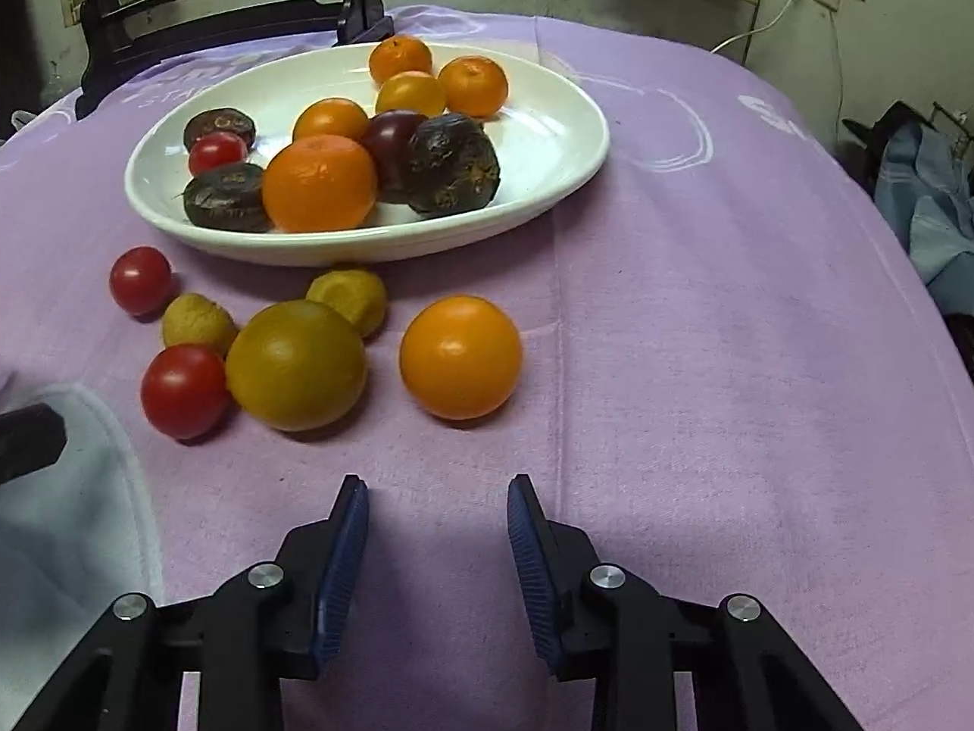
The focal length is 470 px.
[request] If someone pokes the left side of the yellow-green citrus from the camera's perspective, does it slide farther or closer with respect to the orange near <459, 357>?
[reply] closer
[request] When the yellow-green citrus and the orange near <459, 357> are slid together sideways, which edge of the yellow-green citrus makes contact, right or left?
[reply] right
